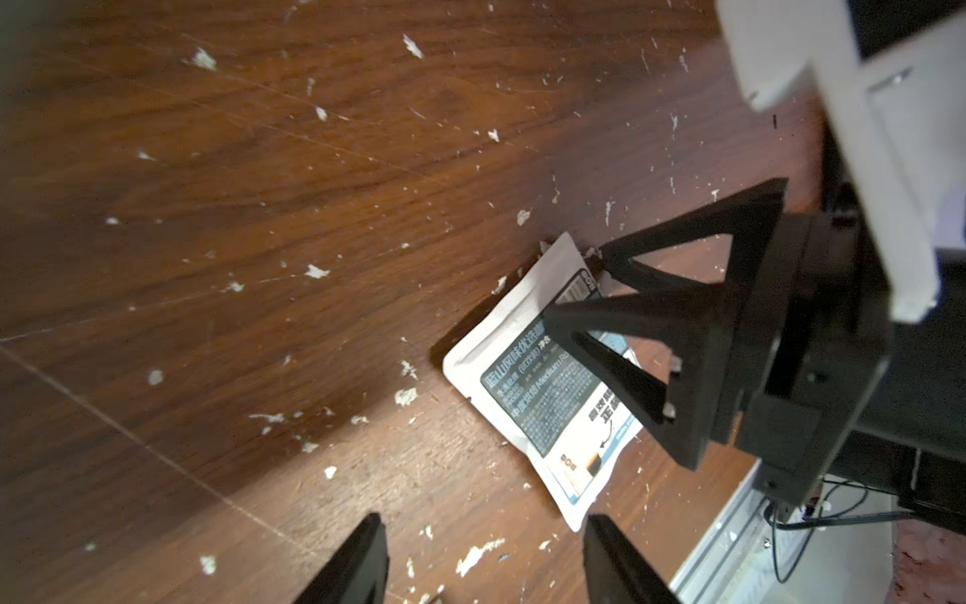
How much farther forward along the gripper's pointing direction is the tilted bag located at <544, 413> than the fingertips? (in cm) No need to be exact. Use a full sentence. The along-axis distance from the fingertips to the tilted bag located at <544, 413> works out to 8 centimetres.
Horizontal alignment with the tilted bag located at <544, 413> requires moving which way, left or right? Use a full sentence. Horizontally, the tilted bag located at <544, 413> is offset from the gripper to the right.
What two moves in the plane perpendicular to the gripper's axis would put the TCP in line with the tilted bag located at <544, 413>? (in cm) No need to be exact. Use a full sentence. To center the tilted bag located at <544, 413> on the tool axis, the gripper moves 3 centimetres to the right and 3 centimetres down.
